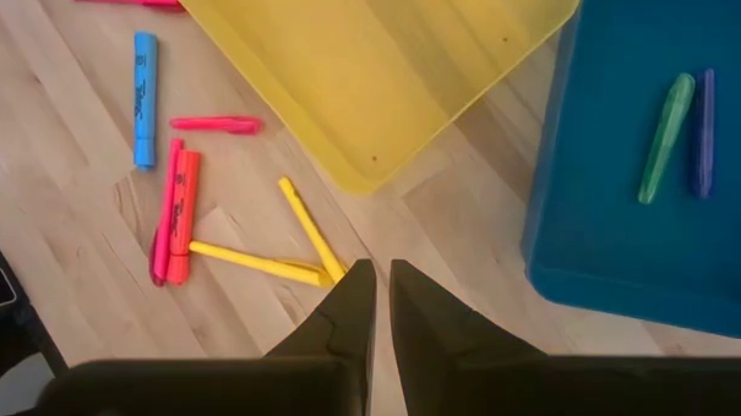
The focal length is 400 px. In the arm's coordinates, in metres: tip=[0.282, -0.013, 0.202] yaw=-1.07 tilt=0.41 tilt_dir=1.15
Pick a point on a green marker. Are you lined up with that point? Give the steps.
Green marker: pixel (668, 133)
Where the gripper would land: (426, 222)
Error right in the picture ≈ 0.161 m
Error up in the picture ≈ 0.063 m
Picture right, in the arm's axes = (cos(yaw), sin(yaw)) = (cos(-1.07), sin(-1.07)) = (0.480, -0.877)
Picture up, in the arm's axes = (-sin(yaw), cos(yaw)) = (0.877, 0.480)
Move = error right × picture right + error up × picture up = 0.161 × (0.480, -0.877) + 0.063 × (0.877, 0.480) = (0.133, -0.111) m
Goal = tip + move = (0.282, -0.013) + (0.133, -0.111) = (0.415, -0.124) m
Length of the move = √(0.133² + (-0.111)²) = 0.173 m
Lined up (within 0.02 m)? 0.173 ≥ 0.02, so no
